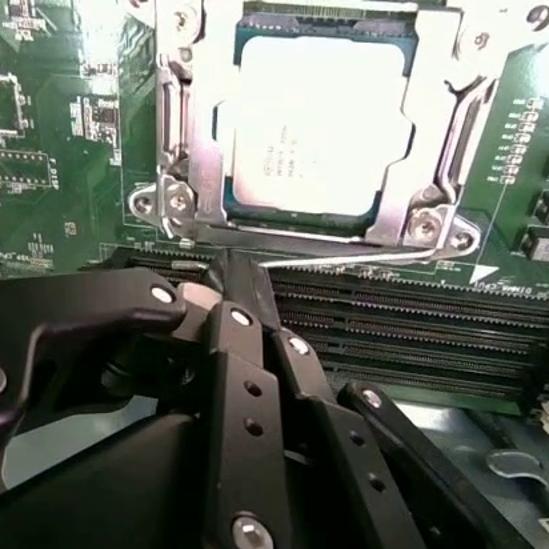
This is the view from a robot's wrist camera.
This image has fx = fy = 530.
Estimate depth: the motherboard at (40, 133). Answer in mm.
I'd say 158 mm.
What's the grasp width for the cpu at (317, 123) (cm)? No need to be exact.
It measures about 4 cm.
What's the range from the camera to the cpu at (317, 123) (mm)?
Looks like 134 mm.
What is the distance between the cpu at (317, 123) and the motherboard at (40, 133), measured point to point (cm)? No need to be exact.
8 cm
